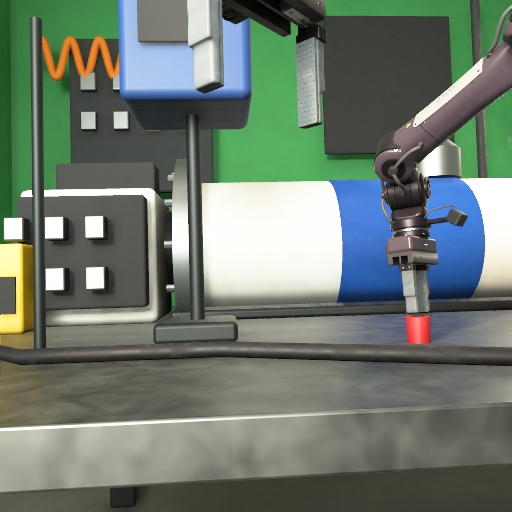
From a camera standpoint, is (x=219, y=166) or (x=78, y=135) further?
(x=219, y=166)

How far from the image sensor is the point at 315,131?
132.49 inches

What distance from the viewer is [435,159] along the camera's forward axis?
1.606m

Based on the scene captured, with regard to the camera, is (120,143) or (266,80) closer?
(120,143)

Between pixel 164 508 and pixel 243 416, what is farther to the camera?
pixel 164 508

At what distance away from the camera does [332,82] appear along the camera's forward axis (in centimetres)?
324.3

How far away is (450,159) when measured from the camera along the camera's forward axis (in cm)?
160.6

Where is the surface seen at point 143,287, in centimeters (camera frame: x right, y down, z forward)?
(-29.7, 8.3, 126.7)

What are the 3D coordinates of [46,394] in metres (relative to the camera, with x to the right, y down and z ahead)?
(-0.236, 0.156, 0.541)

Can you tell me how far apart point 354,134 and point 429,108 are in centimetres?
258.1

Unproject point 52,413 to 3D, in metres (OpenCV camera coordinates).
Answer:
(-0.196, 0.152, 0.464)

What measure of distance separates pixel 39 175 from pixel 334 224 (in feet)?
2.818

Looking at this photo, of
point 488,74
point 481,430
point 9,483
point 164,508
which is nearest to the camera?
point 9,483

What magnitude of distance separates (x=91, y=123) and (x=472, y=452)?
3.006 m

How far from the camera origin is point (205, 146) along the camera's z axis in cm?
309.0

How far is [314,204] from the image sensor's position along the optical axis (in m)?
1.470

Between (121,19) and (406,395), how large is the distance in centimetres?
81.3

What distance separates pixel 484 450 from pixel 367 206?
107.8cm

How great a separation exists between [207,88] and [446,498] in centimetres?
205.9

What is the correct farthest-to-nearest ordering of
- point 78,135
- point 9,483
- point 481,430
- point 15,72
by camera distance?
point 15,72, point 78,135, point 481,430, point 9,483

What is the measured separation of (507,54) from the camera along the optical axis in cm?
64.8

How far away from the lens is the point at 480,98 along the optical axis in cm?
68.8

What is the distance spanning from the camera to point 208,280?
4.706 feet
